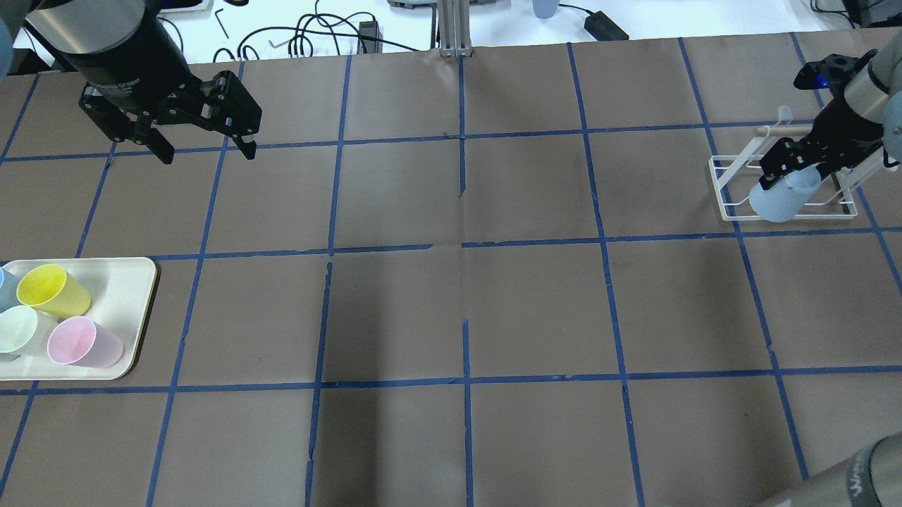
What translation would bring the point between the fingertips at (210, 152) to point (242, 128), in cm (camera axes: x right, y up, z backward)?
5.4, 1.4, 4.6
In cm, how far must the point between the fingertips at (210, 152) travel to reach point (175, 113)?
8.9
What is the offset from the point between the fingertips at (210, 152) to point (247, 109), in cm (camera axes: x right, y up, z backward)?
7.0, 2.6, 7.0
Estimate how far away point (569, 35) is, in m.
1.174
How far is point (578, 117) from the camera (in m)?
0.986
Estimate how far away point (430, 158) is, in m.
0.962
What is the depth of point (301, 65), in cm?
108.7
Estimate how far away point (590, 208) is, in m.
0.900
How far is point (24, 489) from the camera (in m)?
0.749
